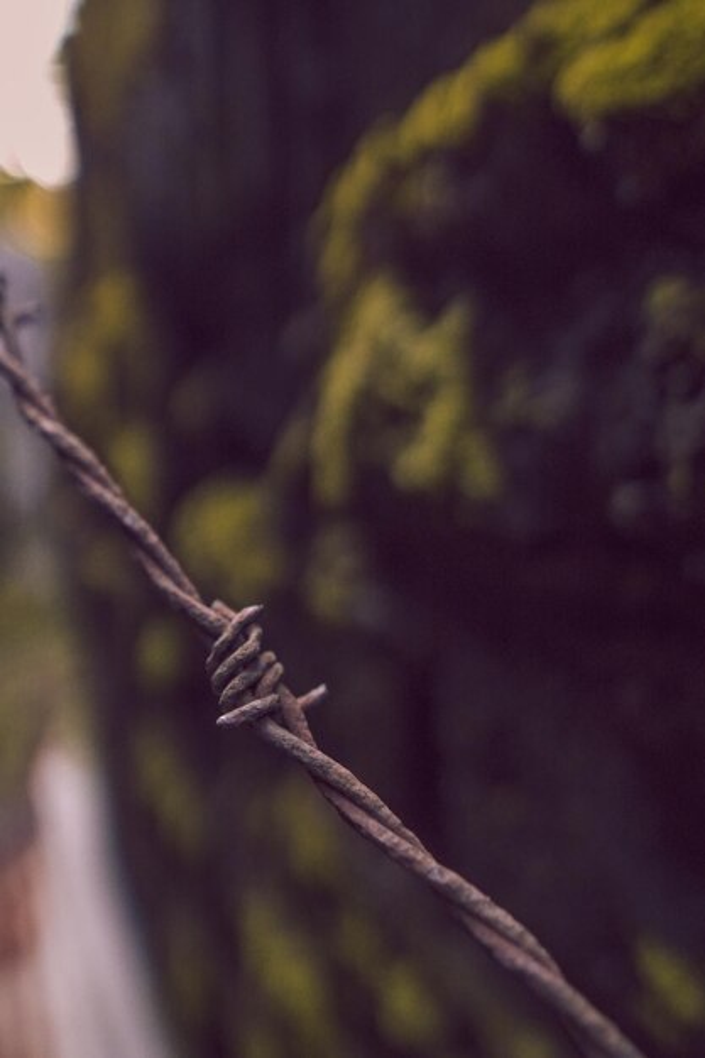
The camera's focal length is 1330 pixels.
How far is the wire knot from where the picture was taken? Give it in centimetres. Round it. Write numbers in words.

Nineteen centimetres

